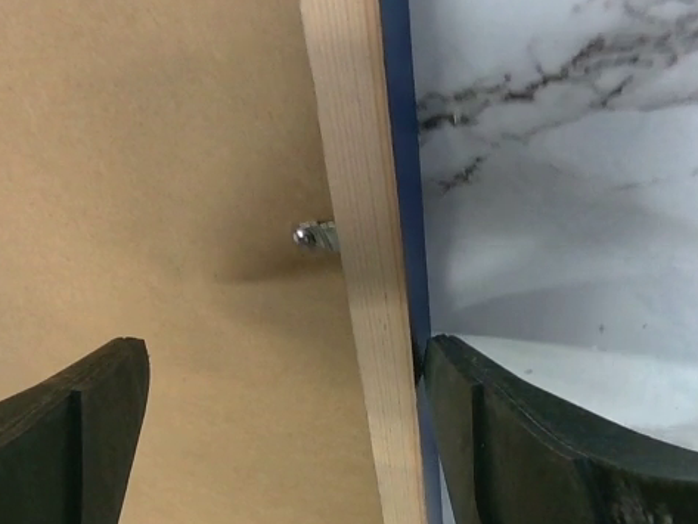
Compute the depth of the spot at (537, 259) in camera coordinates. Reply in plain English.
Depth: 13.9cm.
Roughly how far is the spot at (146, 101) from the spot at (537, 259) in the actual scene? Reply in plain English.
~10.3cm
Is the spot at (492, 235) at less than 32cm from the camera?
yes
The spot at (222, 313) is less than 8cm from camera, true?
no
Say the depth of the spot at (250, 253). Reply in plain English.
Roughly 15.8cm from the viewpoint.
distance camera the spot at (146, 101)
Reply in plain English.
About 14.2cm from the camera.
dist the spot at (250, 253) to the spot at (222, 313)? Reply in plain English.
About 2.7cm apart.
